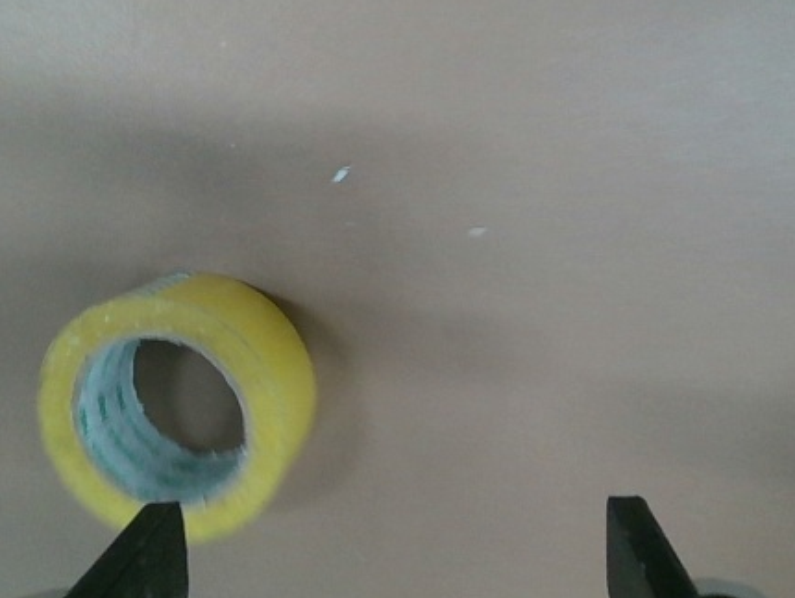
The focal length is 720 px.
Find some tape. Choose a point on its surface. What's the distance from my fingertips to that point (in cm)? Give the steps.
Where the fingertips would meet: pixel (397, 511), depth ~ 16.4 cm
Tape: pixel (113, 460), depth ~ 31.7 cm
Ahead = object depth - fingertip depth = 31.7 - 16.4 = 15.3 cm
Right of the fingertips ~ -13.7 cm
Down from the fingertips ~ 3.3 cm
Total distance = sqrt(ahead**2 + right**2 + down**2) = sqrt(15.3**2 + (-13.7)**2 + 3.3**2) = 20.8 cm
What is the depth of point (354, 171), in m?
0.319
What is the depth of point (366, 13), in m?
0.305
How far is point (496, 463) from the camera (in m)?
0.337
